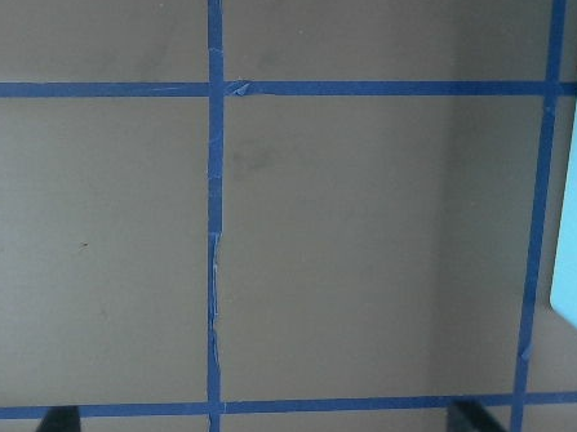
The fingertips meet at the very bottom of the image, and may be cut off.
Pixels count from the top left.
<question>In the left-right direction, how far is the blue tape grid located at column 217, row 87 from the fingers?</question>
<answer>Something like 0.011 meters to the left.</answer>
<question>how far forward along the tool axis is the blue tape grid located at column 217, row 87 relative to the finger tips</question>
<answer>Close to 0.266 meters.</answer>
